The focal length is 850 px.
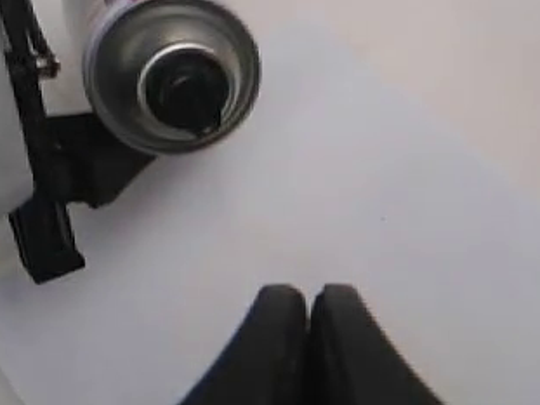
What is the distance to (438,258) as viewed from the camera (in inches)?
14.23

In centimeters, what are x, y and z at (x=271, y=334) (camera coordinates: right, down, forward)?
(0.0, 1.5, 10.1)

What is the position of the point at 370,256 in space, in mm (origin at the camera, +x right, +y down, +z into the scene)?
(44, 23, 371)

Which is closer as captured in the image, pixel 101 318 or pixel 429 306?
pixel 429 306

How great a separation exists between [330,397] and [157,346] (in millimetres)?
305

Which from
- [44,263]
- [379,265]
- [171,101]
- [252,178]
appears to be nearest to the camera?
[171,101]

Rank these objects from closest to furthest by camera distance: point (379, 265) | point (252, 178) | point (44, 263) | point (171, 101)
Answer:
point (171, 101), point (44, 263), point (379, 265), point (252, 178)

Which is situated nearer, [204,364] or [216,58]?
[216,58]

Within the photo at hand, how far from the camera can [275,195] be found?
0.40 meters

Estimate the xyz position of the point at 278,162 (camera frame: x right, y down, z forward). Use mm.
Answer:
(4, -19, 404)

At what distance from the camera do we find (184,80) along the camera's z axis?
270 mm

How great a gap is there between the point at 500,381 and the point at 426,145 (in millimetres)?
109

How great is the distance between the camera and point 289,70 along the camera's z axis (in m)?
0.42

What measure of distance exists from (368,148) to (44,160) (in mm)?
150

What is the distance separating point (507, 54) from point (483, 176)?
0.06 metres

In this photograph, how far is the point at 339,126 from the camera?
1.317ft

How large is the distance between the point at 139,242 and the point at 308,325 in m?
0.31

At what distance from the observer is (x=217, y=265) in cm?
39.3

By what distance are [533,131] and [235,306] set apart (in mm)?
153

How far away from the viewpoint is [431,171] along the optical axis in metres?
0.38

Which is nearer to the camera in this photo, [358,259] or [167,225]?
[358,259]

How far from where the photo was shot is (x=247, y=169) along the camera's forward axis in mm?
408

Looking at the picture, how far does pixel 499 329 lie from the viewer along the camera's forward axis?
0.34 metres
